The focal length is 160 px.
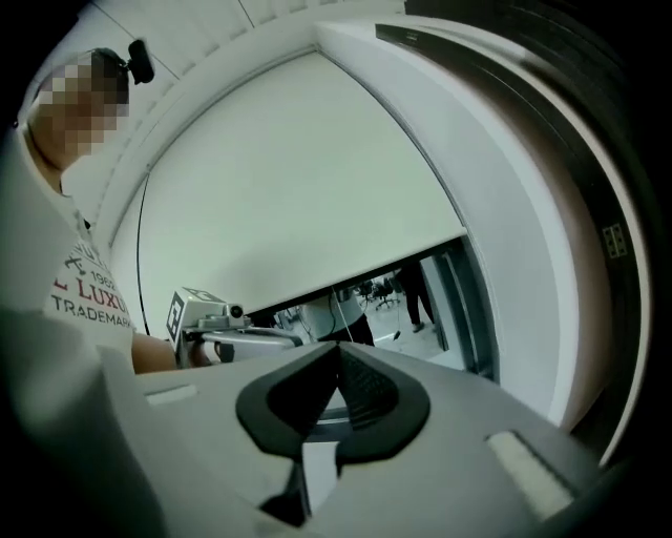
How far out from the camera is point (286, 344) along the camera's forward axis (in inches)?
5.06

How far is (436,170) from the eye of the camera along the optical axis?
1.376 ft

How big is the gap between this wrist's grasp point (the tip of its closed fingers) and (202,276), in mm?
671

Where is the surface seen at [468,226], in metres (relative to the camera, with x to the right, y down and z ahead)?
(0.377, -0.115, 0.380)

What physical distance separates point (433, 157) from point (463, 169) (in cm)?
13.8

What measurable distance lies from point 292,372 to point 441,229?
0.503m

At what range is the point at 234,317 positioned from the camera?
0.187 metres

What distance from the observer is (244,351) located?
0.396 feet

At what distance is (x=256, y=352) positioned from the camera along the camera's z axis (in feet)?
0.397

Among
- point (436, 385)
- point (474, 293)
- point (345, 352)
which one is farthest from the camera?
point (474, 293)

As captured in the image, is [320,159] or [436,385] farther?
[320,159]

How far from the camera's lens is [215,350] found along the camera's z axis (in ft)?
0.411

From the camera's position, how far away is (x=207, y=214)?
529mm

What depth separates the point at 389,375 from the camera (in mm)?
62

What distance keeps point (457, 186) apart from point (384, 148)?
10.43 inches

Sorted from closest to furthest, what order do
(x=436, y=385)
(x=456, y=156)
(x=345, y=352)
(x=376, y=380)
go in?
(x=436, y=385) < (x=376, y=380) < (x=345, y=352) < (x=456, y=156)

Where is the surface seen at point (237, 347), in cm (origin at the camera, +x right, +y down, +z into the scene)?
(-9.3, 7.5, 12.1)

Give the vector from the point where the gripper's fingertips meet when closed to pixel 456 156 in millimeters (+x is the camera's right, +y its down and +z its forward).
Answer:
(313, -341, 203)

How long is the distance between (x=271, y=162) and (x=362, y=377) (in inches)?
26.59

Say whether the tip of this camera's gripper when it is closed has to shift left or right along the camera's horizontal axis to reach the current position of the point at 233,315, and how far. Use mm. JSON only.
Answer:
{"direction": "left", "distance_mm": 139}

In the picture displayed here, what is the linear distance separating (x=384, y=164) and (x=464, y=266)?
42.2 cm

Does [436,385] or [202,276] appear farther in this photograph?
[202,276]

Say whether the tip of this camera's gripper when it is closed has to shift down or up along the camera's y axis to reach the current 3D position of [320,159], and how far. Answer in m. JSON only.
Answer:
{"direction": "up", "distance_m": 0.417}

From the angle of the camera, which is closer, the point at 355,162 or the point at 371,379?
the point at 371,379

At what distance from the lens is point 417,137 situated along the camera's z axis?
16.58 inches

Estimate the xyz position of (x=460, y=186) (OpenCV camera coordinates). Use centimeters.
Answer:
(33.8, -22.2, 35.2)

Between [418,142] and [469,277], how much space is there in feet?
1.599
